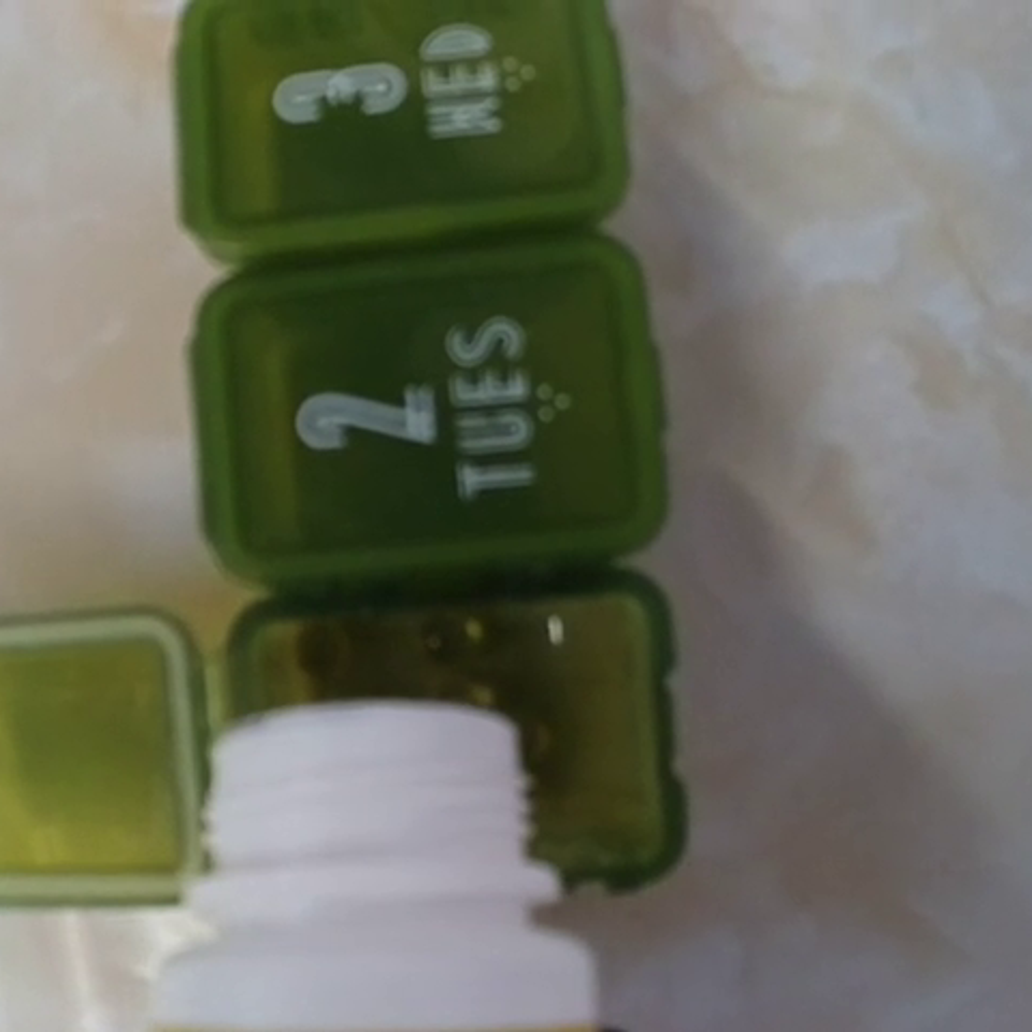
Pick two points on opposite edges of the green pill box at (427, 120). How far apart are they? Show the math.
True span ≈ 4.0 cm
Endpoints: (179, 133), (621, 111)
Apparent span = √((621 - 179)² + (133 - 111)²) = 443 px
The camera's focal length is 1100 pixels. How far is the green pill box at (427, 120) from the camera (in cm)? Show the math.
Distance from the camera = focal length × true span / apparent span = 1100 × 4.0 / 443 = 9.9 cm
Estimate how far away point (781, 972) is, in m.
0.110
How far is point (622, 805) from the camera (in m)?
0.093
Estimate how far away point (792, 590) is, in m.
0.112
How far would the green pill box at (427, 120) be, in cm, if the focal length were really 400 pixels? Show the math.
Distance from the camera = focal length × true span / apparent span = 400 × 4.0 / 443 = 3.6 cm
